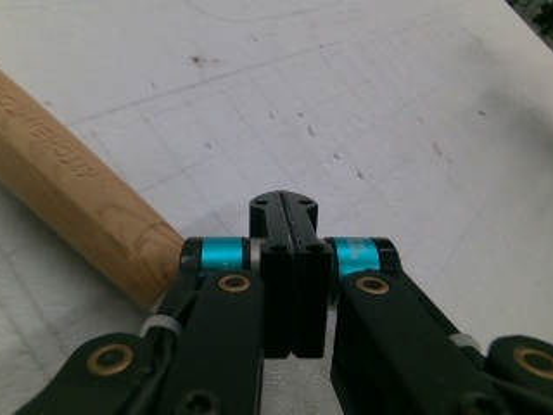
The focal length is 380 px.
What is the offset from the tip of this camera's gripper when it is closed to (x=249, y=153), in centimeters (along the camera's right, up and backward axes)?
(-1.1, 2.9, -3.7)

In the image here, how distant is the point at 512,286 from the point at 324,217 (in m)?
0.117

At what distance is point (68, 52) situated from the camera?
0.127m

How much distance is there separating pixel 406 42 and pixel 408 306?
0.871 feet

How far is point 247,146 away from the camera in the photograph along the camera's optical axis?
0.498 ft

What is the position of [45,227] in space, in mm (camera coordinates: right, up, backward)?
(-64, -5, -98)

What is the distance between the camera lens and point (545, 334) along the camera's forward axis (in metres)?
0.198

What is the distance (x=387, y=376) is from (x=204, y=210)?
88 millimetres

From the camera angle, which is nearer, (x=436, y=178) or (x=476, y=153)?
(x=436, y=178)

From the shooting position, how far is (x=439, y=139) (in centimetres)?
23.6

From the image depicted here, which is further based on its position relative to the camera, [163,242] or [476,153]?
[476,153]

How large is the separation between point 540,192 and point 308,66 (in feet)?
0.627

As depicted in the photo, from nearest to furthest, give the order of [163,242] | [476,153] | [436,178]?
1. [163,242]
2. [436,178]
3. [476,153]

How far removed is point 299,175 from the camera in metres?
0.160

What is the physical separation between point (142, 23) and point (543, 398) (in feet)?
0.557

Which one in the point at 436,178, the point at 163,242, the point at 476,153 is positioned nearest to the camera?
the point at 163,242

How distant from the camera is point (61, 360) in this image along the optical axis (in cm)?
8.7

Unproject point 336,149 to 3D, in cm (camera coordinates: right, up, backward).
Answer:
(2.8, 2.7, -18.0)

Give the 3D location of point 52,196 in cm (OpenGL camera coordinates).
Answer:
(-5.3, 0.3, -8.5)

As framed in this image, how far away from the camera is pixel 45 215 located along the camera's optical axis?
9.3 centimetres

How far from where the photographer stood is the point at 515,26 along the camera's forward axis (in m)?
0.458

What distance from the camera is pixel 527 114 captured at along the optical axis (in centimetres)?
33.5

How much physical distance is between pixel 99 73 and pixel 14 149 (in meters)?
0.052

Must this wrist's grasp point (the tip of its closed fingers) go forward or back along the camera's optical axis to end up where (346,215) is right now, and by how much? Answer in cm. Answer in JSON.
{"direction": "forward", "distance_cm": 4.9}

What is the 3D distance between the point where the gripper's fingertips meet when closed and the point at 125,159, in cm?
5.5

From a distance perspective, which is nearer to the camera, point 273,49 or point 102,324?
point 102,324

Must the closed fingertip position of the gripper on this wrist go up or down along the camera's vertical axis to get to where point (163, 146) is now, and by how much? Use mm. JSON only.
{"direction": "up", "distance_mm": 29}
